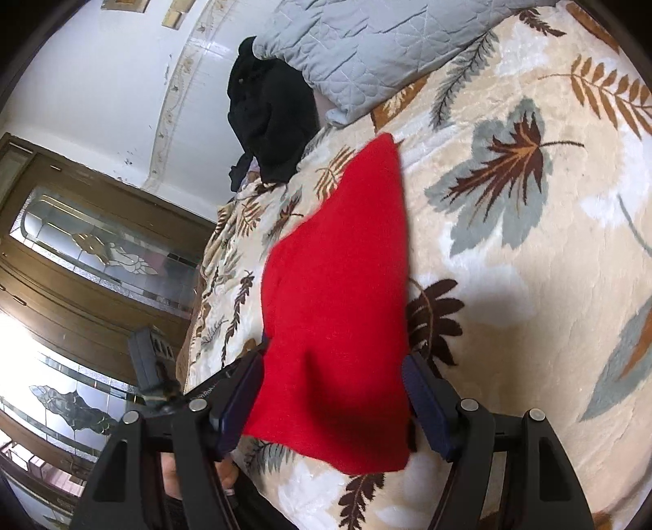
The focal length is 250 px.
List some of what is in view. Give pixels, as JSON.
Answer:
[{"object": "red garment", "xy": [342, 310]}, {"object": "wooden glass-panelled door", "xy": [81, 253]}]

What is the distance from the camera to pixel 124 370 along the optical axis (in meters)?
0.87

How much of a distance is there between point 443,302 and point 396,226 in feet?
0.26

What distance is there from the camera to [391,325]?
165mm

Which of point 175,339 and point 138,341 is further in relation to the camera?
point 175,339

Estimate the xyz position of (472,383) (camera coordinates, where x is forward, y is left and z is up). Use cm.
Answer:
(12.0, -8.3, -5.6)

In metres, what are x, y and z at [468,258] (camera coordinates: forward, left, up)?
(0.155, -0.097, 0.020)

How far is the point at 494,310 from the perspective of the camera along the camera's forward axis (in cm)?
12.8

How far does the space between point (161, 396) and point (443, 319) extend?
23.7cm

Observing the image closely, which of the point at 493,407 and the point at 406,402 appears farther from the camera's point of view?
the point at 406,402

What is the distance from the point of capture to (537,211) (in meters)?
0.12

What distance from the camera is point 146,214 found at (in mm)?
1059

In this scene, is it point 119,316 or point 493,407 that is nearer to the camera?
point 493,407

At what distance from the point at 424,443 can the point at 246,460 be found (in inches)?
10.49

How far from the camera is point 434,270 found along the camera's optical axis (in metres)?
0.17

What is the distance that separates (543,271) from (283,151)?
22.50 inches

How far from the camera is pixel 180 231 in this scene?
120.2cm

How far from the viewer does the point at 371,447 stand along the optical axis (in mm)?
127
